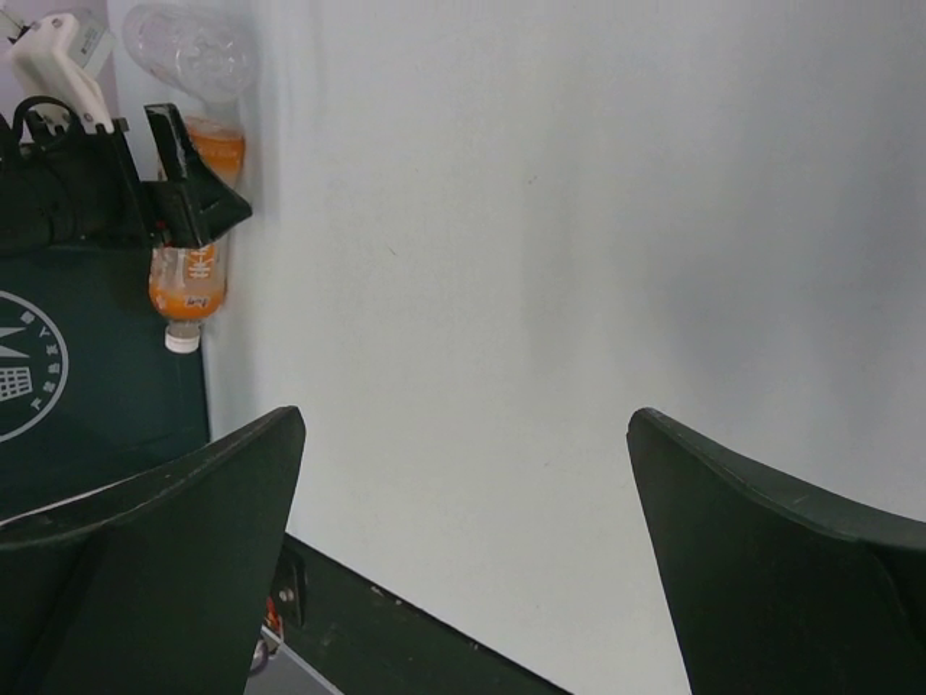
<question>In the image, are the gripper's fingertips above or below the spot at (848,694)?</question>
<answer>Above.</answer>
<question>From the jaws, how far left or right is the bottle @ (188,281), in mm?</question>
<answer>Left by 251 mm.</answer>
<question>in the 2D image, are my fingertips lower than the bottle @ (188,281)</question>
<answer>Yes.</answer>
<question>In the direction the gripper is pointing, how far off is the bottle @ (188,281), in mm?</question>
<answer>286 mm.</answer>
